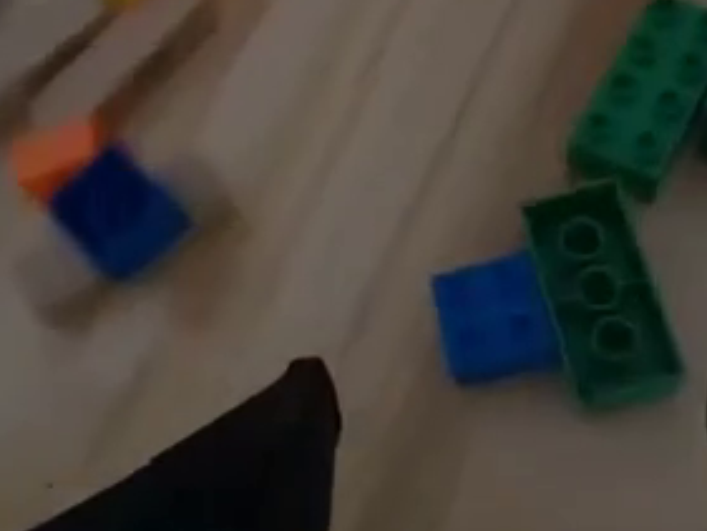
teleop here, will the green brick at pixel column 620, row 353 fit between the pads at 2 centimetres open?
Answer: No.
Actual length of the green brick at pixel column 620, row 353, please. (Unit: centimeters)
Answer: 6.6
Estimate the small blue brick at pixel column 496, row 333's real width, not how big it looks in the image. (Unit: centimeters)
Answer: 3.3
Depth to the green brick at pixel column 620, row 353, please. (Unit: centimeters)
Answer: 23.1
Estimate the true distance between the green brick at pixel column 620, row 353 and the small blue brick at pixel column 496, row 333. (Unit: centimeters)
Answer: 3.6
